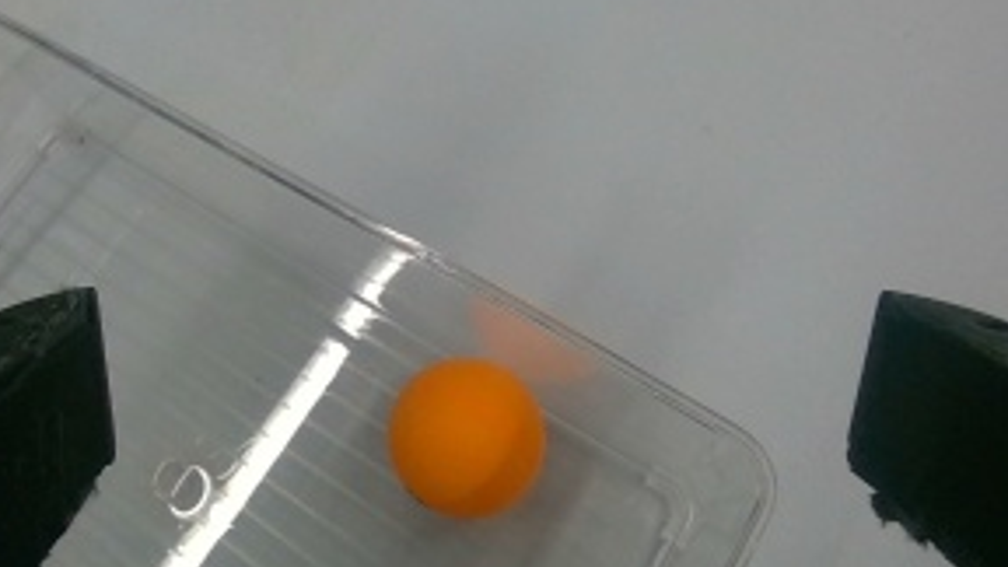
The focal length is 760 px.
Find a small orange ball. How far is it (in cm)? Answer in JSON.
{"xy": [467, 432], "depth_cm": 17.8}
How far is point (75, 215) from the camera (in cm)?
26.6
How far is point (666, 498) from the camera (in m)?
0.204
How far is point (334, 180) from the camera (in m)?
0.255
